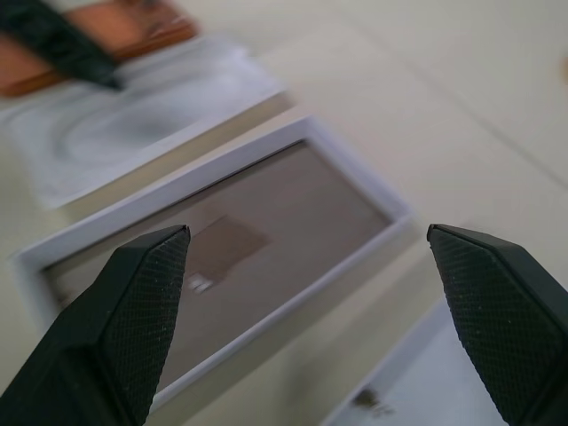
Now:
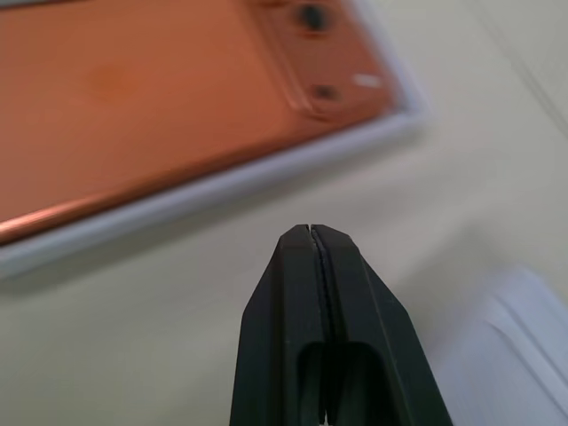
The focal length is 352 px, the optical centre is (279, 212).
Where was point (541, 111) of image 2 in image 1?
[497, 151]
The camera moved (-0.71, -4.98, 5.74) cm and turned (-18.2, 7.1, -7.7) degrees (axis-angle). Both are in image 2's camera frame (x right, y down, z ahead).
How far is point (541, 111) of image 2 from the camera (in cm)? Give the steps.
In image 1: (497, 151)
Lens distortion: small
With the camera's turn undone = (497, 151) rotated by (18.2, -7.1, 7.7) degrees = (472, 64)
Shift in x = 472 - 541 = -69 px
Pixels from centre = 472 - 279 = 193 px
Depth = (focal length * move right - pixels from centre * move ahead) / shift = (352 * (-0.71) - 193 * 5.74) / (-69) = (-249.92 - 1107.82) / (-69) = -1357.74 / (-69) = 19.7 cm
